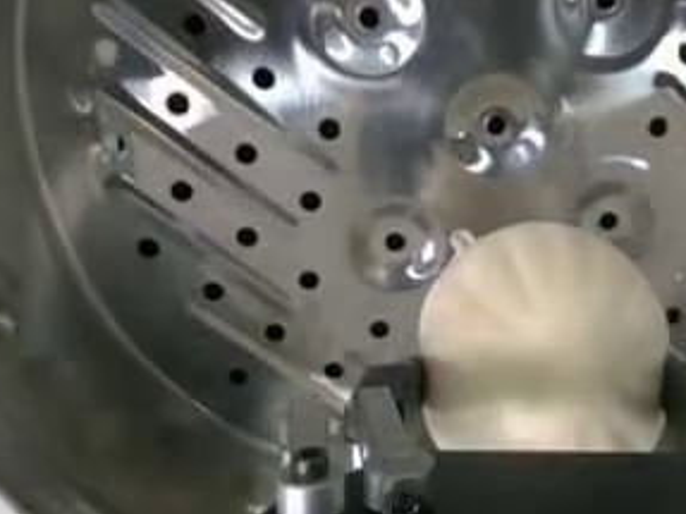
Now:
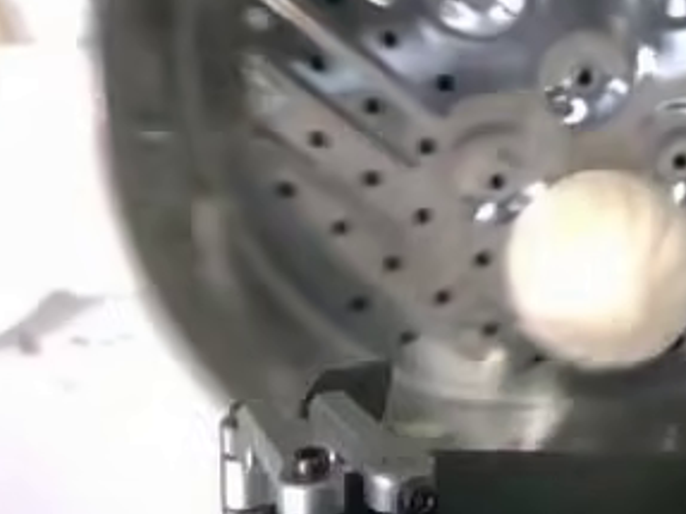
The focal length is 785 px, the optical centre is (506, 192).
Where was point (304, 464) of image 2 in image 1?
on the gripper
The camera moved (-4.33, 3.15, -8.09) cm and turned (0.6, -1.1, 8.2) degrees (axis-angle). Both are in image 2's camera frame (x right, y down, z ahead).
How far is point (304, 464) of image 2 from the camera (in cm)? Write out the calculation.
Match in image 1: it moves with the camera, so can't triangulate
Estimated depth ≈ 14.5 cm
